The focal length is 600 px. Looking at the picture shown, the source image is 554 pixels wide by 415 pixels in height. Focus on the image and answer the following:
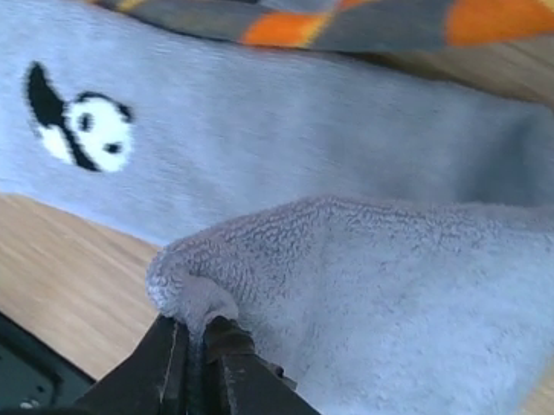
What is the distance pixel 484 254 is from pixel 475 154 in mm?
71

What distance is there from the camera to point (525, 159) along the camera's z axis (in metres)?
0.23

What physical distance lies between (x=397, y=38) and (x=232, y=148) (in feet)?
0.29

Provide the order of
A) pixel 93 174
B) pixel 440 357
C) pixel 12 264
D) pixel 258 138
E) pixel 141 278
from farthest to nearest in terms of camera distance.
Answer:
pixel 12 264
pixel 141 278
pixel 93 174
pixel 258 138
pixel 440 357

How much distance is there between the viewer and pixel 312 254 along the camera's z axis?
0.503 ft

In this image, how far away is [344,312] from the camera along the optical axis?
0.17m

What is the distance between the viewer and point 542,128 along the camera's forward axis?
8.85 inches

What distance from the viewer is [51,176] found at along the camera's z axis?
0.32 metres

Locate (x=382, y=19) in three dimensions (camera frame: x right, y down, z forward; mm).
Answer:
(35, -63, 209)

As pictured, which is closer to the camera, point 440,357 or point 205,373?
point 205,373

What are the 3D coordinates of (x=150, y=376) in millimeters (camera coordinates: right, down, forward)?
(-19, 25, 87)

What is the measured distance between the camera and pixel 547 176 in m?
0.22

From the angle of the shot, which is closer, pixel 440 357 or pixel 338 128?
pixel 440 357

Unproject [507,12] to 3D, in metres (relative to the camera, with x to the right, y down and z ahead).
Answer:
(0.069, -0.059, 0.193)

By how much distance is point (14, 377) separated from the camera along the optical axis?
0.41m

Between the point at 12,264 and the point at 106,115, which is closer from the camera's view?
the point at 106,115

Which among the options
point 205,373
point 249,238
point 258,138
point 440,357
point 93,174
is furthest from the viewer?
point 93,174

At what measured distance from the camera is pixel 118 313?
360mm

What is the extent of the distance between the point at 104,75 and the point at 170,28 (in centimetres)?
4.5

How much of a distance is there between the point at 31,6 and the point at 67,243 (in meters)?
0.15

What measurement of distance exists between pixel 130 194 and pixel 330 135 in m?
0.11

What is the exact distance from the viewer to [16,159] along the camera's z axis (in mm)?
318

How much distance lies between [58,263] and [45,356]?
0.08 meters
